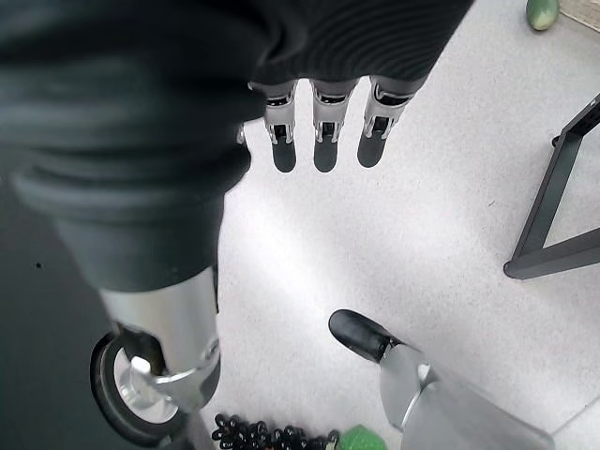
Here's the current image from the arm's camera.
[INFO] the point at (257, 113) camera distance (cm): 6.5
[INFO] the point at (339, 247) camera range (cm): 63.0
[INFO] distance from camera to the point at (472, 129) (cm): 65.1
[INFO] real distance the point at (257, 113) to the point at (429, 157) (cm): 68.8
[INFO] the point at (429, 157) camera depth (cm): 65.2
[INFO] lens-to-point at (247, 369) distance (cm): 58.9
